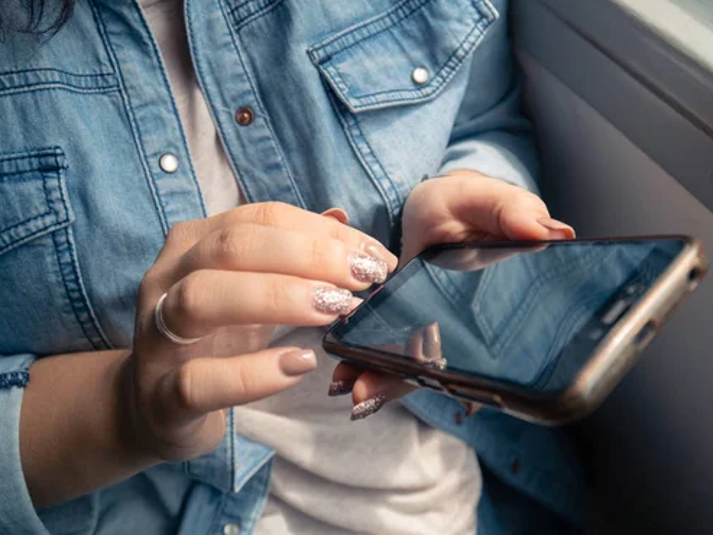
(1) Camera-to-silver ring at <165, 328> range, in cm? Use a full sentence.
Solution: The distance between the lens and the silver ring at <165, 328> is 37.7 centimeters.
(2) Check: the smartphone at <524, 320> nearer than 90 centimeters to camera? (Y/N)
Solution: Y
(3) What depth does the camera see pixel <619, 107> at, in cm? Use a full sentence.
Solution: The estimated depth of pixel <619, 107> from the camera is 44.9 centimeters.
